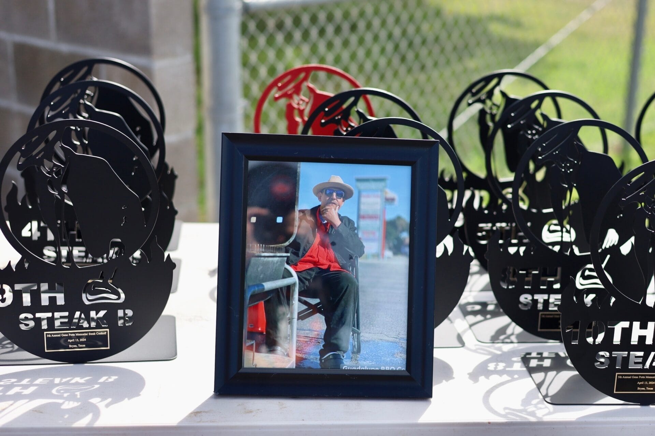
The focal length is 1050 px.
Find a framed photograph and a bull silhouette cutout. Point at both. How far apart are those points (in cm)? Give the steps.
Framed photograph: at (326, 266), depth ~ 115.7 cm
Bull silhouette cutout: at (84, 198), depth ~ 119.7 cm
Gap across the image ~ 28.7 cm
Depth gap = 119.7 - 115.7 = 4.0 cm
Distance = sqrt(gap across the image**2 + depth gap**2) = sqrt(28.7**2 + 4.0**2) = 29.0 cm
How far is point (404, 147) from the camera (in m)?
1.16
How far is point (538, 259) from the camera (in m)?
1.31
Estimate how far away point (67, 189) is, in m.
1.20
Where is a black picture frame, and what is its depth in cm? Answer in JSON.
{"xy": [236, 266], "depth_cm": 114.7}
